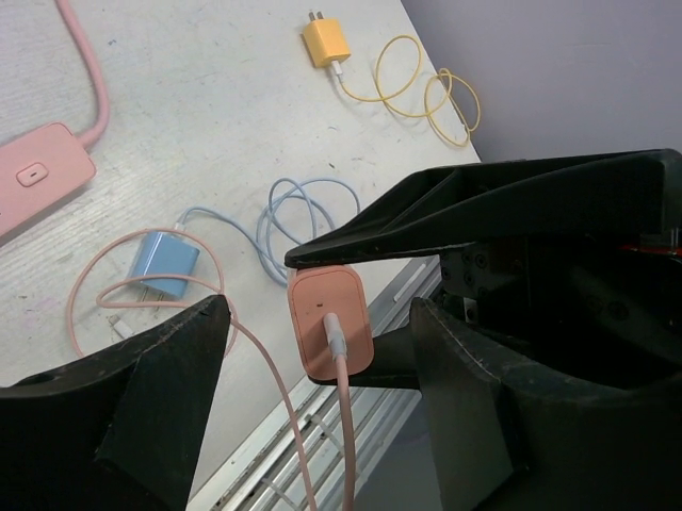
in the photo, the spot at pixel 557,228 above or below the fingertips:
above
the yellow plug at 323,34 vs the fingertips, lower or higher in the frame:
higher
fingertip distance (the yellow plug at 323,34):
0.40m
